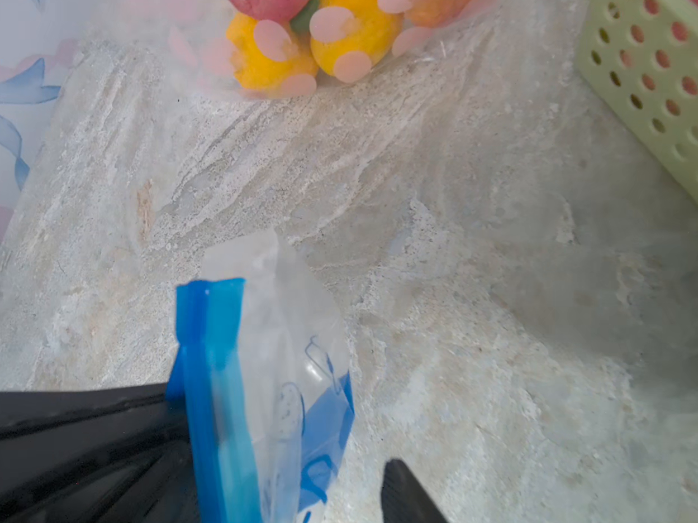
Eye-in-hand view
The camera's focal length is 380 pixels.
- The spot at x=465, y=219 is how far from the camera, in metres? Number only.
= 0.241
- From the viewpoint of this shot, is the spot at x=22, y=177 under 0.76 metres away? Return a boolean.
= true
